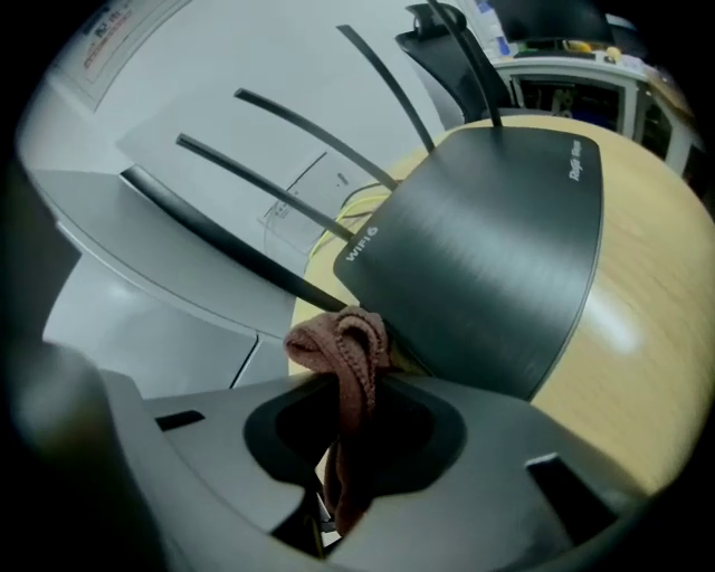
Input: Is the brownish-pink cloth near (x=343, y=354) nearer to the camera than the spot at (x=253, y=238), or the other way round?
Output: Looks like the brownish-pink cloth near (x=343, y=354).
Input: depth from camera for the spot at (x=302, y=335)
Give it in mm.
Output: Somewhere near 92mm.
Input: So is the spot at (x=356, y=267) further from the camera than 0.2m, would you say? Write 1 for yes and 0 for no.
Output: 0
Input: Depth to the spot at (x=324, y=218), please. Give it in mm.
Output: Its depth is about 153mm.
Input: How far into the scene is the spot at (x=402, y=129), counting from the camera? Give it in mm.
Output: The depth is 474mm.
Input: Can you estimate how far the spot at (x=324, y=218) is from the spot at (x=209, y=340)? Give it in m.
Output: Best guess: 0.375m.
